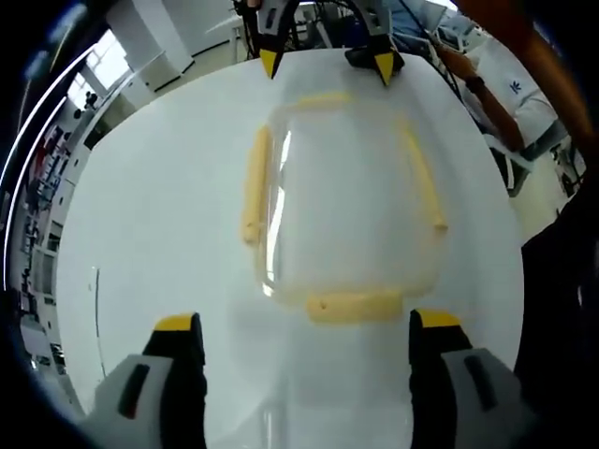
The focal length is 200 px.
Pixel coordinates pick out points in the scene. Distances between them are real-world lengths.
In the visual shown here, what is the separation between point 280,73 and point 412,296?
13.18 inches

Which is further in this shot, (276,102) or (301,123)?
(276,102)

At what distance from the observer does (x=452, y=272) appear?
11.9 centimetres

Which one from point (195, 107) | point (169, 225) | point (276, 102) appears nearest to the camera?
point (169, 225)

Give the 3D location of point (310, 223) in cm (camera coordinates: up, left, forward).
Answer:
(0.1, -0.4, 15.1)

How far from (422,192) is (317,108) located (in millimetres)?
143

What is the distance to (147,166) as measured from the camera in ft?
0.73

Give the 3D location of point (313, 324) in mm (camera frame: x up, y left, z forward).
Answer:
(-69, -6, 125)

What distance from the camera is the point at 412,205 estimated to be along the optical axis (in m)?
0.14

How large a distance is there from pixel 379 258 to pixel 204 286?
0.466ft

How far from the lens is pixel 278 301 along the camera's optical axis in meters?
0.13

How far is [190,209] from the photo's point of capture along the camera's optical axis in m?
0.18

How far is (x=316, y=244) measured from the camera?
0.14 m

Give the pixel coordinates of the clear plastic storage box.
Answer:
(342,201)

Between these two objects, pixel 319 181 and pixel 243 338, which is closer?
pixel 243 338

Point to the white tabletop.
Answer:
(150, 215)

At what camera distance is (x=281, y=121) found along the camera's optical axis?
7.71 inches

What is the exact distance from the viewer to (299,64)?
248mm

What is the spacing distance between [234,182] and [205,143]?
3.45 inches
